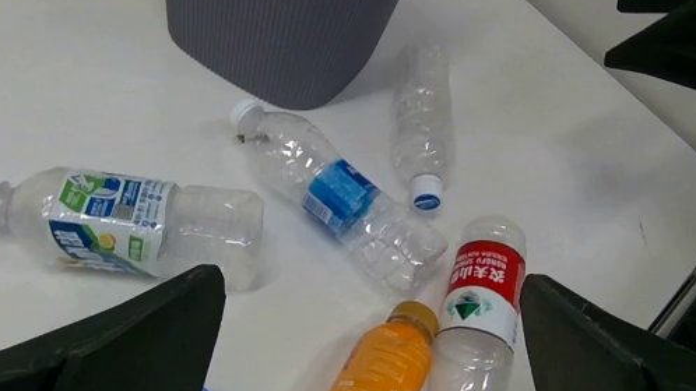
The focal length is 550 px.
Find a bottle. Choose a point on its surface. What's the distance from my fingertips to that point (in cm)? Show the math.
Where the fingertips would meet: at (369, 281), depth ≈ 14.9 cm
Bottle: at (480, 312), depth ≈ 43.0 cm
Forward = object depth - fingertip depth = 43.0 - 14.9 = 28.1 cm
Right of the fingertips ≈ 7.5 cm
Down from the fingertips ≈ 5.5 cm
Distance = sqrt(forward^2 + right^2 + down^2) = sqrt(28.1^2 + 7.5^2 + 5.5^2) = 29.6 cm
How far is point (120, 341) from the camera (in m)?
0.095
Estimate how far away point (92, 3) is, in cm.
56.0
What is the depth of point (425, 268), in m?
0.483
